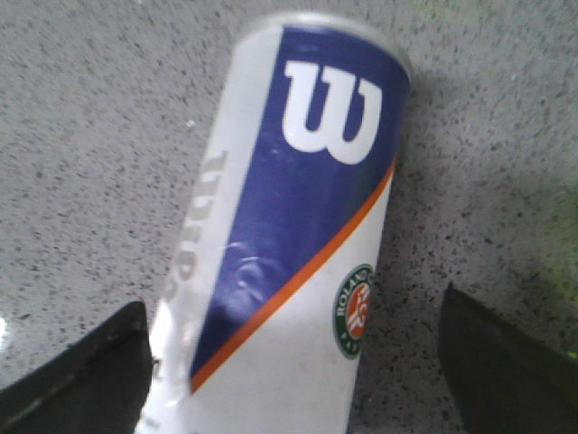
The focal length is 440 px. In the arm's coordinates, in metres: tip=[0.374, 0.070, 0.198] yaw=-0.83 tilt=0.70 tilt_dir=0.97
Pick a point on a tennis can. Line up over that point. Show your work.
Tennis can: at (289, 235)
Going straight down, the gripper lands at: (306, 331)
Error right in the image ≈ -0.004 m
Error up in the image ≈ 0.028 m
Image right, in the arm's axes = (cos(yaw), sin(yaw)) = (cos(-0.83), sin(-0.83)) = (0.675, -0.738)
Image up, in the arm's axes = (-sin(yaw), cos(yaw)) = (0.738, 0.675)
Move = error right * image right + error up * image up = -0.004 * (0.675, -0.738) + 0.028 * (0.738, 0.675) = (0.018, 0.022) m
New position = tip + move = (0.374, 0.070) + (0.018, 0.022) = (0.392, 0.092) m
Length of the move = sqrt(0.018^2 + 0.022^2) = 0.028 m
Lined up before moving (within 0.02 m)? 0.028 >= 0.02, so no
